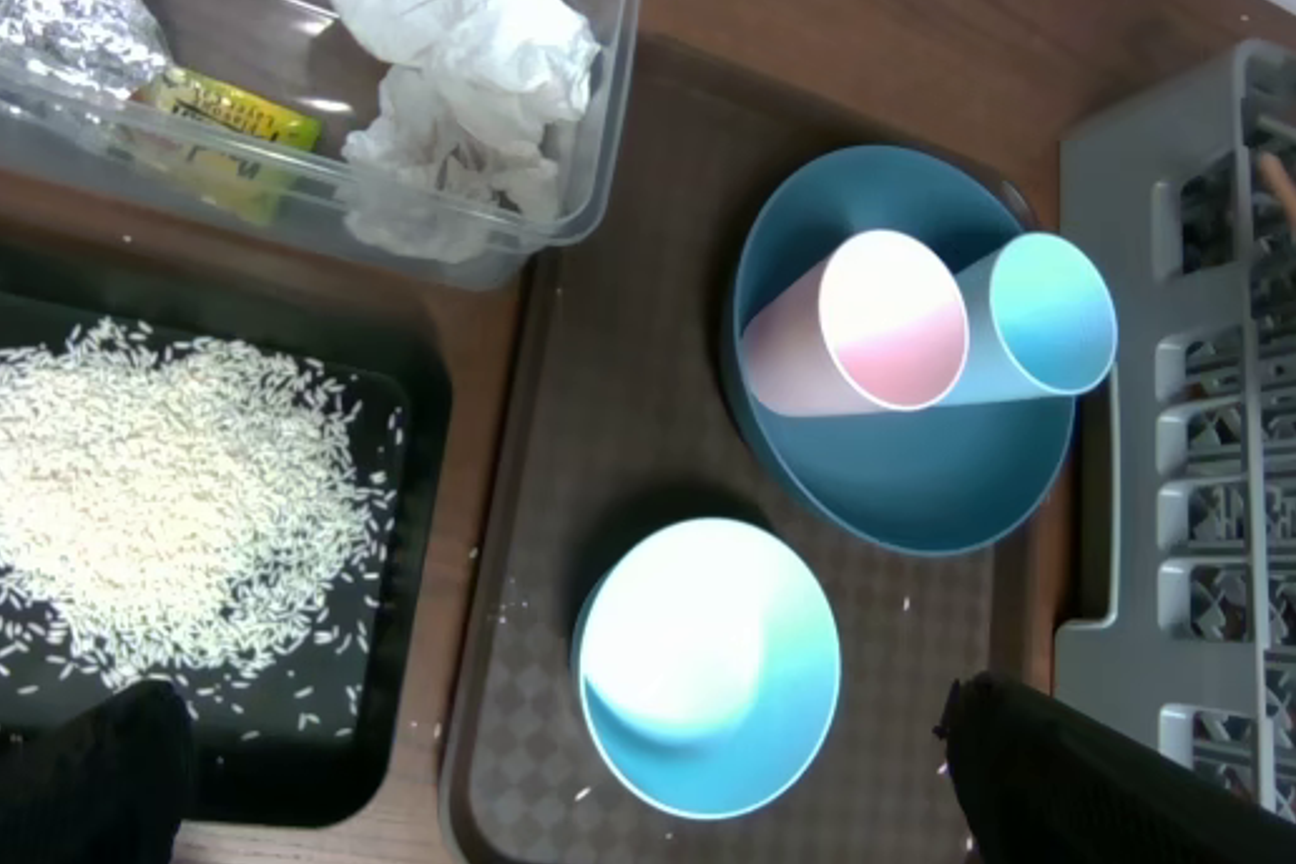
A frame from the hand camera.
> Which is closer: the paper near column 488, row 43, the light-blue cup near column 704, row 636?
The paper sits closer.
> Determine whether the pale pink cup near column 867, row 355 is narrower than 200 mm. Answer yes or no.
yes
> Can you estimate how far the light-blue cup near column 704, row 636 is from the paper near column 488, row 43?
The distance is about 270 mm.
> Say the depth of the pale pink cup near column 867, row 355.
Somewhere near 377 mm.
